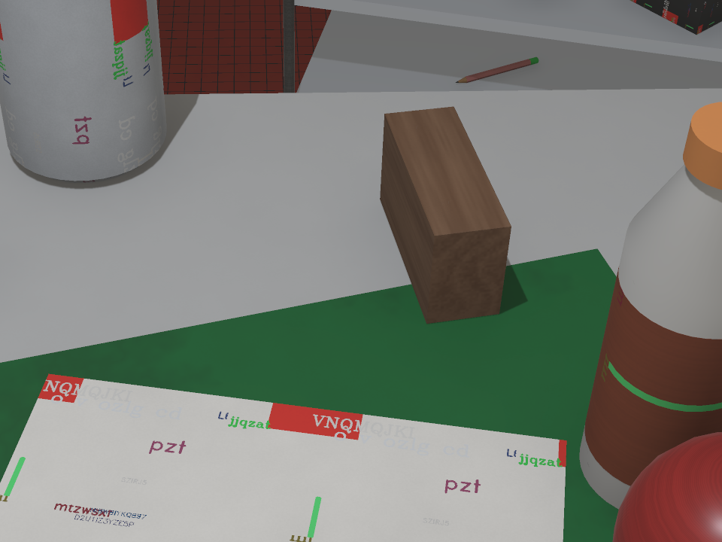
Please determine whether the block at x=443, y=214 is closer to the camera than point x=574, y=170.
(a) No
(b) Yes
(b) Yes
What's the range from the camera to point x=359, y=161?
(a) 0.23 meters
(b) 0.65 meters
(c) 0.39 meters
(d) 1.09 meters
(b) 0.65 meters
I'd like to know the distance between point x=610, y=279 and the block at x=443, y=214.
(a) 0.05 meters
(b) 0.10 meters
(b) 0.10 meters
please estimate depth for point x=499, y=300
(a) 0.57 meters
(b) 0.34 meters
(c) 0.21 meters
(a) 0.57 meters
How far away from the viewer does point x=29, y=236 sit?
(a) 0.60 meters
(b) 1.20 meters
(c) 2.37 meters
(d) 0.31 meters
(a) 0.60 meters
